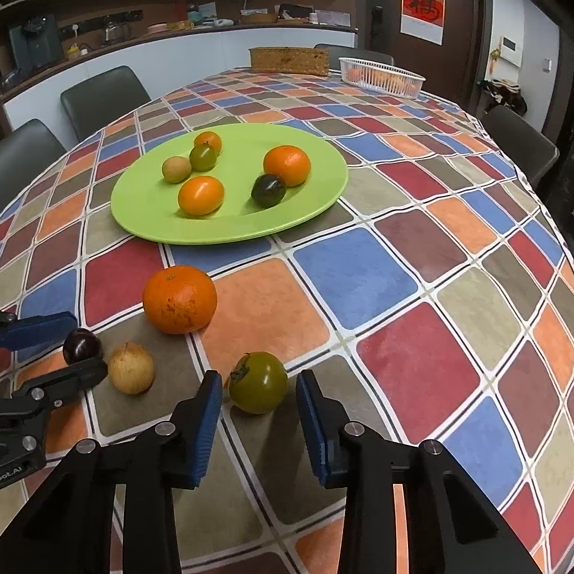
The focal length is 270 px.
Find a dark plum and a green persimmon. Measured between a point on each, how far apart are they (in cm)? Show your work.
Dark plum: pixel (82, 346), depth ≈ 12.9 cm
Green persimmon: pixel (258, 382), depth ≈ 11.3 cm
Offset across the image ≈ 10.0 cm
Depth offset = 12.9 - 11.3 = 1.6 cm
Straight-line distance = √(offset across the image² + depth offset²) = √(10.0² + 1.6²) = 10.1 cm
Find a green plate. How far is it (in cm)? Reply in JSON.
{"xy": [299, 212], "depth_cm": 17.8}
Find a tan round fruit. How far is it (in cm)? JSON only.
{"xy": [131, 368], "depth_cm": 12.0}
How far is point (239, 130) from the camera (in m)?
0.277
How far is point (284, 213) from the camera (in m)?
0.182
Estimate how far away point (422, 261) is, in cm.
17.5
